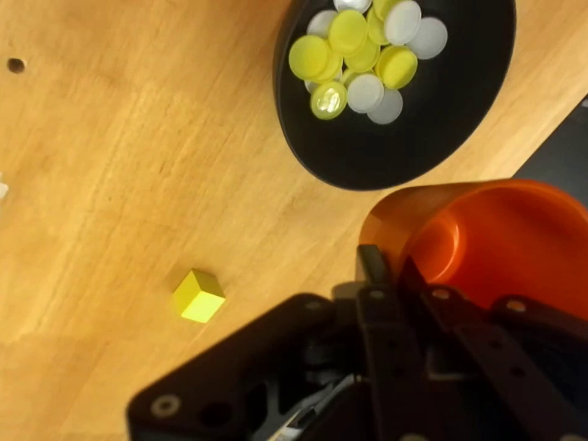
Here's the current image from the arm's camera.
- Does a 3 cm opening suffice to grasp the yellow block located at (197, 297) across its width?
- No
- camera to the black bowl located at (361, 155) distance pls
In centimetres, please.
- 37.3 cm
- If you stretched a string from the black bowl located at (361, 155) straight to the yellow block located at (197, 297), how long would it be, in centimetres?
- 19.5 cm
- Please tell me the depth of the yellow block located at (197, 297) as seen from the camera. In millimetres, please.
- 411 mm
